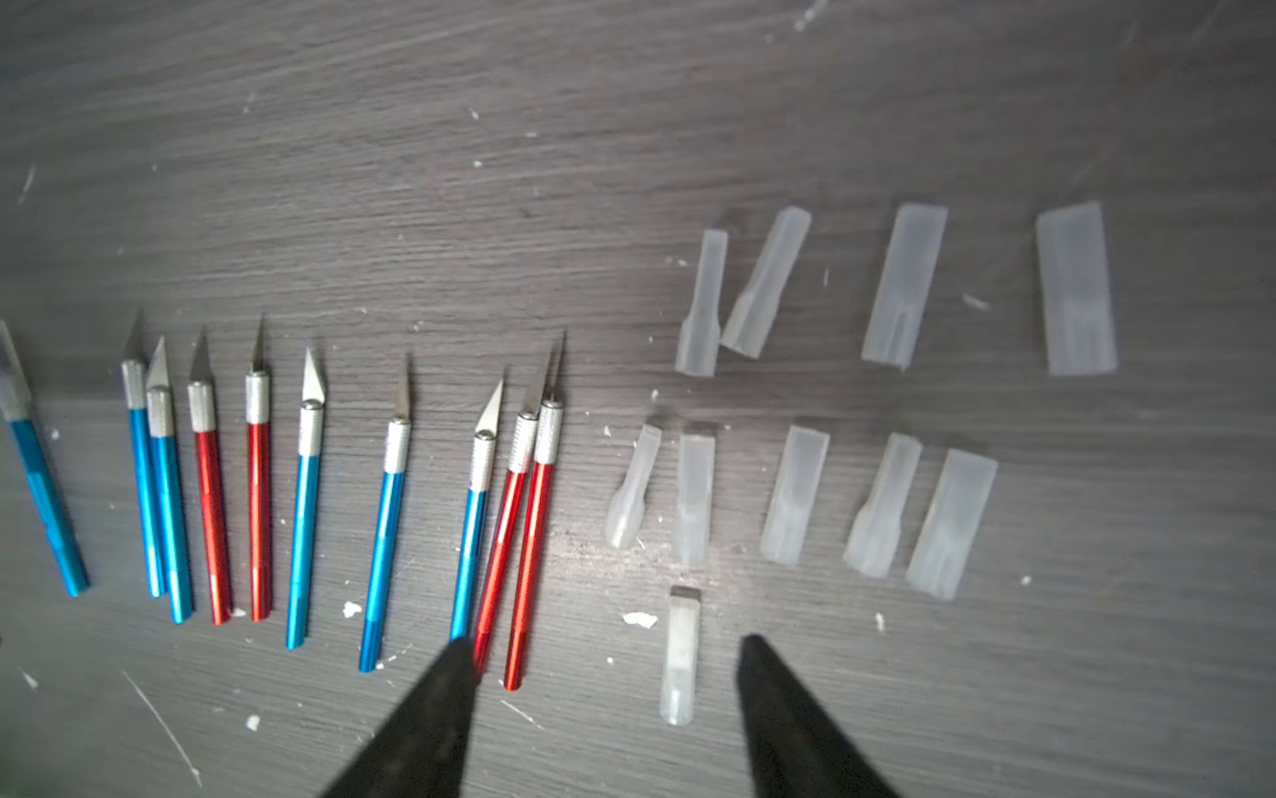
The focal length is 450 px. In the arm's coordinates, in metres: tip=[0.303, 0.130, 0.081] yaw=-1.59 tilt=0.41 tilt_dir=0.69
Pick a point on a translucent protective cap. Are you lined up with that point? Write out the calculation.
Translucent protective cap: at (808, 441)
Where the gripper would land: (670, 528)
Error right in the image ≈ 0.043 m
Error up in the image ≈ 0.032 m
Image right, in the arm's axes = (cos(yaw), sin(yaw)) = (cos(-1.59), sin(-1.59)) = (-0.019, -1.000)
Image up, in the arm's axes = (-sin(yaw), cos(yaw)) = (1.000, -0.019)
Move = error right * image right + error up * image up = 0.043 * (-0.019, -1.000) + 0.032 * (1.000, -0.019) = (0.031, -0.044) m
Target = tip + move = (0.303, 0.130) + (0.031, -0.044) = (0.334, 0.086) m
Distance to move = sqrt(0.031^2 + (-0.044)^2) = 0.054 m
Lined up (within 0.02 m)? 0.054 >= 0.02, so no
